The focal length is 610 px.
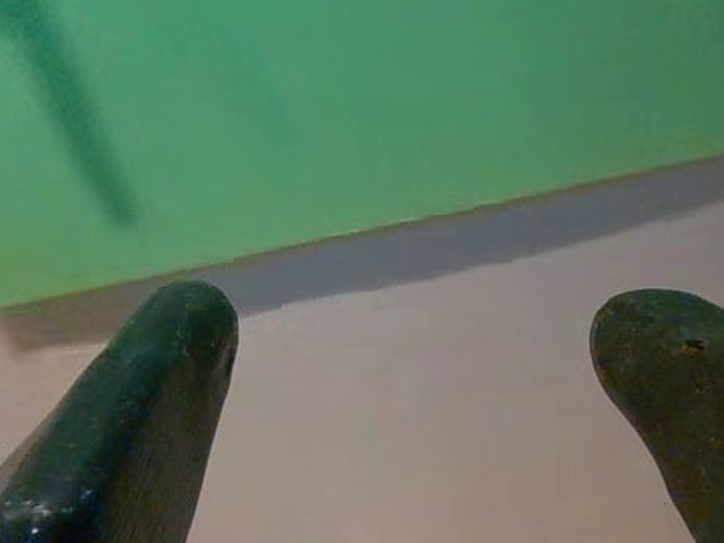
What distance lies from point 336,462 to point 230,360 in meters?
0.375

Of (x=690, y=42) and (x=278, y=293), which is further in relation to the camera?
(x=278, y=293)

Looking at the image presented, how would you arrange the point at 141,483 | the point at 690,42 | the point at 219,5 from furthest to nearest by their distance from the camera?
the point at 690,42
the point at 219,5
the point at 141,483

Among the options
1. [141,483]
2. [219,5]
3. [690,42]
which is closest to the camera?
[141,483]

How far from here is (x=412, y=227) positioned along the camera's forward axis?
0.345 meters

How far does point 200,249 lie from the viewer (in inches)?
12.81

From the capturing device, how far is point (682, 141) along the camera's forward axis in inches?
12.91

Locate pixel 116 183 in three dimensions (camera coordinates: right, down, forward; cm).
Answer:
(-12.0, -4.3, 29.9)

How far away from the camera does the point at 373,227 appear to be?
13.08 inches

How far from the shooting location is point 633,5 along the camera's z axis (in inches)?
11.14

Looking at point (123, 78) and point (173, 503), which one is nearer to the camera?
point (173, 503)

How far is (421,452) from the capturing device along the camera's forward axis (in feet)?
1.509

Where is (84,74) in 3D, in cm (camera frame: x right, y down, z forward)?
(-12.2, -8.7, 27.0)

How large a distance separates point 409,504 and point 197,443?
0.453 m

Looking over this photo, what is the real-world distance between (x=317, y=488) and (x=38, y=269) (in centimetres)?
26.2

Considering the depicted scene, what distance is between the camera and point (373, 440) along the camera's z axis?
445 millimetres

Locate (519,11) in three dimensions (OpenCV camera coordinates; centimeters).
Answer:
(7.2, -12.0, 27.8)

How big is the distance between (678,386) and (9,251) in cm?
32.3

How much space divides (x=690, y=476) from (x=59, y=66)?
0.282m

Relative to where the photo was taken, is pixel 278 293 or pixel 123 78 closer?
pixel 123 78

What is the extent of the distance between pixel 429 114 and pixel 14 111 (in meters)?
0.191

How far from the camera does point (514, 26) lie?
0.925 ft

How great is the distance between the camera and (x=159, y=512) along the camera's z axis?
71 millimetres
